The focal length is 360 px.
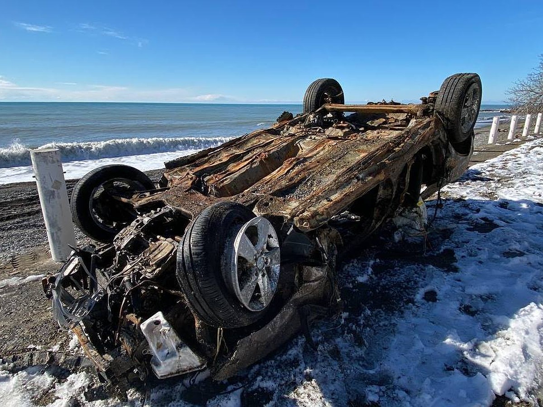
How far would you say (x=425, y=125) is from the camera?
4.09m

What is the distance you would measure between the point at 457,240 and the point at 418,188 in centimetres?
96

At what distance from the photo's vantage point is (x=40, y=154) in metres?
4.04

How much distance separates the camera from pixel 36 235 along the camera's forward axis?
5.45 metres

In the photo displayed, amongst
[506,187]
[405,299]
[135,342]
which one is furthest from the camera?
[506,187]

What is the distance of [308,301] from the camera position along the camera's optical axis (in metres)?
2.86

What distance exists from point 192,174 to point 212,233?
1941 mm

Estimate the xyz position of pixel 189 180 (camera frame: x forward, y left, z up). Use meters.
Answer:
(3.85, 0.87, 0.24)

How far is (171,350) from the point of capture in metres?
2.27

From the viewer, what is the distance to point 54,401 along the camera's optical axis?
2412 millimetres

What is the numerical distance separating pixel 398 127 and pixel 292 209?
93.6 inches

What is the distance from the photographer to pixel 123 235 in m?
3.09

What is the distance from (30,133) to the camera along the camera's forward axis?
24.0m

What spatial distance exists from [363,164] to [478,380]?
6.14 feet

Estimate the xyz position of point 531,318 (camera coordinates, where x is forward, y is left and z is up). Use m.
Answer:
(2.97, -2.15, -0.95)

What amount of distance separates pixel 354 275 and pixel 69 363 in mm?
2718

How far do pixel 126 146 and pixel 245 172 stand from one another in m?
12.0

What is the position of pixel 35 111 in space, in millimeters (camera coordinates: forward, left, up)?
(58469, 38432, 14968)

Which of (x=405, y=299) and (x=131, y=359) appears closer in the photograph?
(x=131, y=359)

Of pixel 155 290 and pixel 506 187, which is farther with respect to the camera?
pixel 506 187

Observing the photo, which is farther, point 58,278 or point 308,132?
point 308,132

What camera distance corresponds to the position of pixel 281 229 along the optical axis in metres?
2.77

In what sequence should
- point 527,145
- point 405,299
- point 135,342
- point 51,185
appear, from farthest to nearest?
1. point 527,145
2. point 51,185
3. point 405,299
4. point 135,342
